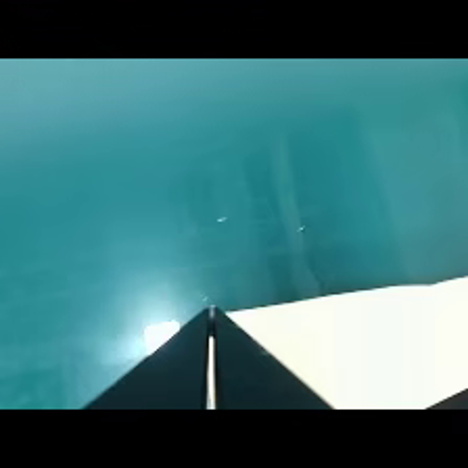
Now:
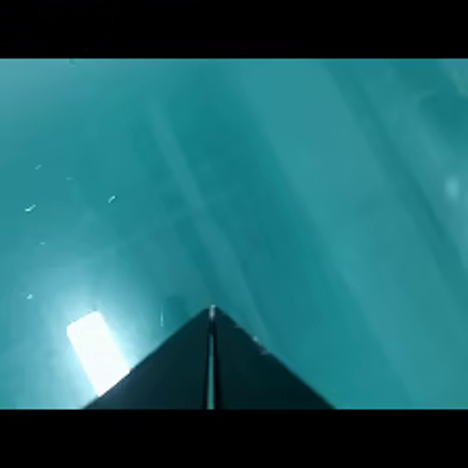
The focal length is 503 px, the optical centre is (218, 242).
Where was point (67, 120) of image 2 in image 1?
[280, 148]
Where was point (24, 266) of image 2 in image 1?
[210, 272]
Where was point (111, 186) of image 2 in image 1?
[307, 220]
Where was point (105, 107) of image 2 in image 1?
[317, 145]
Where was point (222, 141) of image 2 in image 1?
[425, 202]
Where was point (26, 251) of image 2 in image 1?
[215, 260]
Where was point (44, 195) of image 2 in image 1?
[244, 212]
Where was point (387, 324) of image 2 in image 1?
out of view
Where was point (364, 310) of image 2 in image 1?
out of view
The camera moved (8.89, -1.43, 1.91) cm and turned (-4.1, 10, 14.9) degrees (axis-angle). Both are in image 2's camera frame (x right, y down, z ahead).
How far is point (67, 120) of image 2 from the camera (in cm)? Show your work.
Same point in image 1: (280, 148)
Lens distortion: small
With the camera's turn undone = (280, 148) rotated by (4.1, -10, -14.9) degrees = (162, 109)
Parallax in x = 162 - 67 = 95 px
Pixels from centre = 162 - 218 = -56 px
Depth = (focal length * move right - pixels from centre * move ahead) / parallax = (503 * 8.89 - (-56) * 1.91) / 95 = (4471.67 - (-106.96)) / 95 = 4578.63 / 95 = 48.2 cm
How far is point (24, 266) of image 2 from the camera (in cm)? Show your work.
Same point in image 1: (210, 272)
Lens distortion: small
With the camera's turn undone = (210, 272) rotated by (4.1, -10, -14.9) degrees = (126, 249)
Parallax in x = 126 - 24 = 102 px
Pixels from centre = 126 - 218 = -92 px
Depth = (focal length * move right - pixels from centre * move ahead) / parallax = (503 * 8.89 - (-92) * 1.91) / 102 = (4471.67 - (-175.72)) / 102 = 4647.39 / 102 = 45.6 cm
